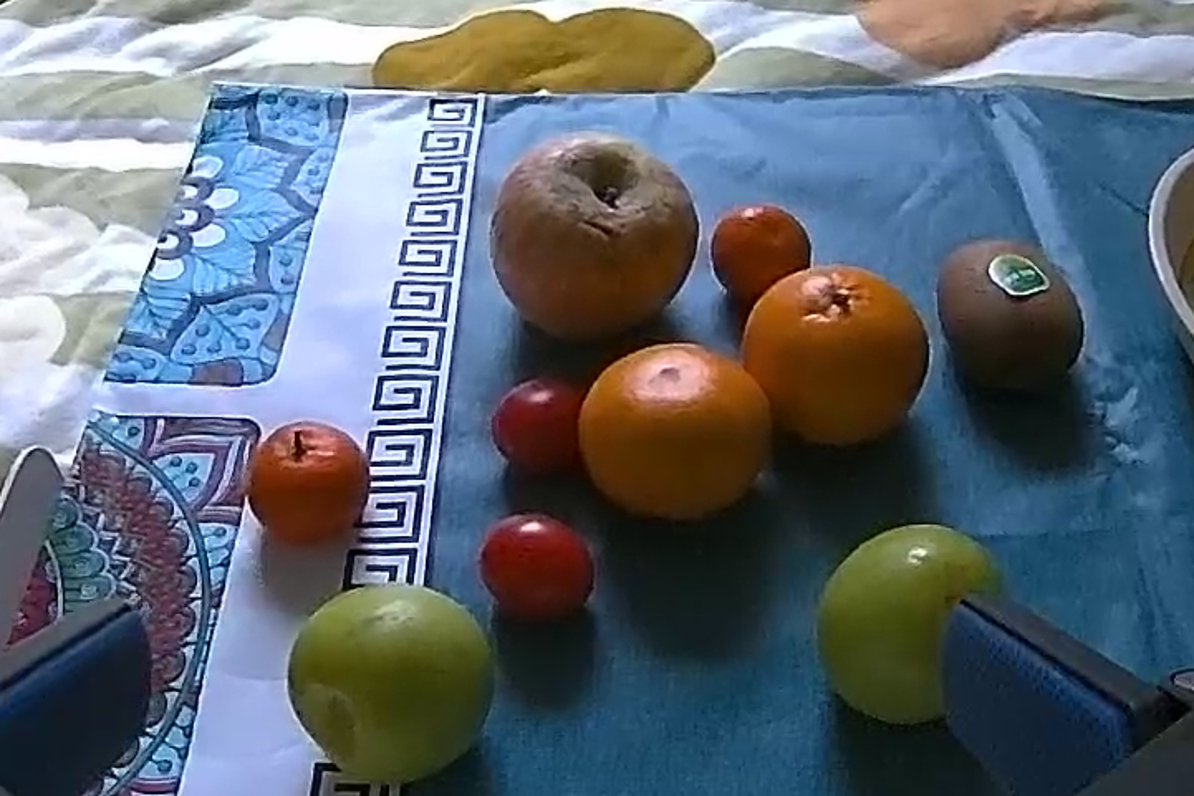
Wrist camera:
Question: Suppose the kiwi was accidentally set down in the brownish apple's spot. To return it, should it go right or left in this view? Format: JSON
Answer: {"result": "right"}

Question: If the picture were rotated 90 degrees clockwise, would the brownish apple appear below or above the kiwi? Format: JSON
Answer: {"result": "above"}

